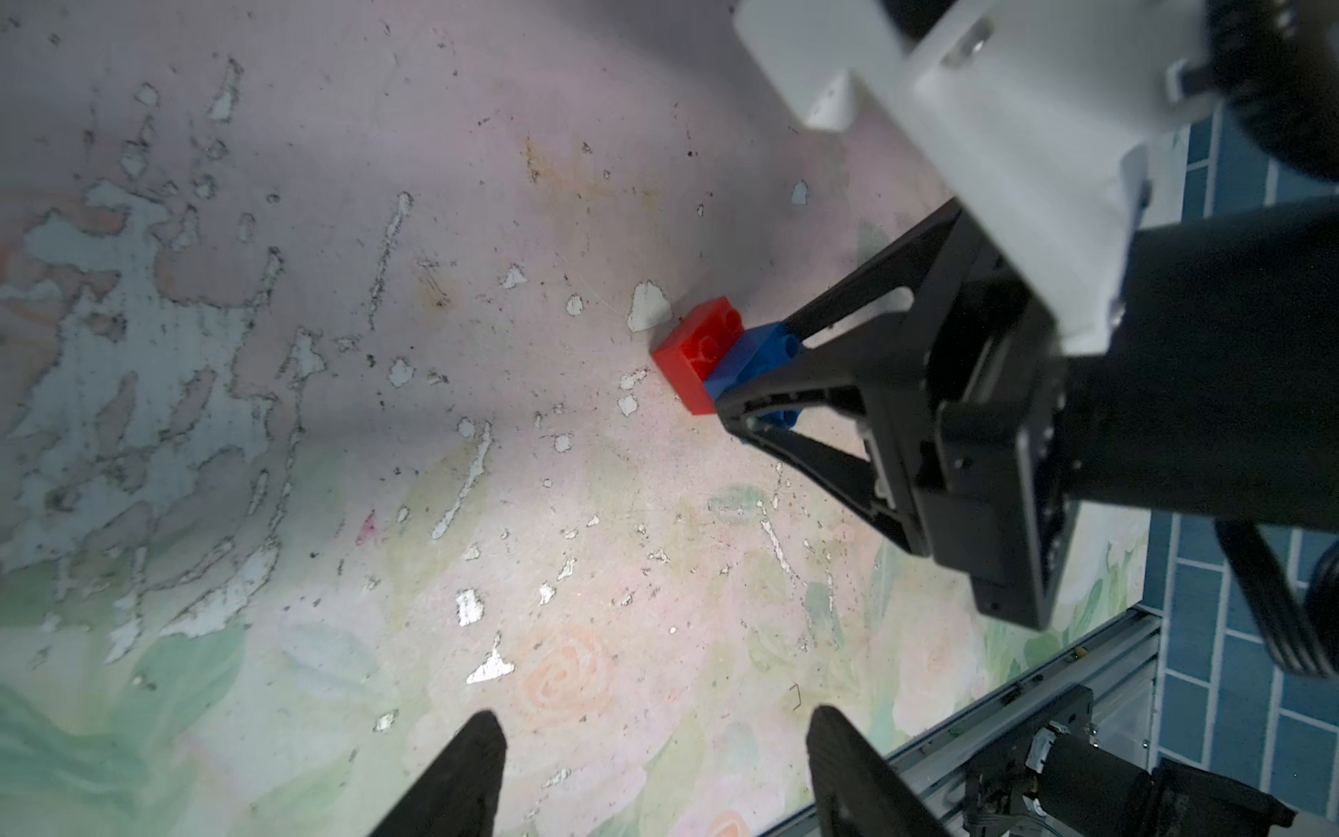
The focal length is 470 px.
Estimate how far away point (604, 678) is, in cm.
19.3
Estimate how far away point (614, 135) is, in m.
0.175
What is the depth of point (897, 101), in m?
0.065
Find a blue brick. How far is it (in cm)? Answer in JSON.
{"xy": [1197, 582], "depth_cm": 52.6}
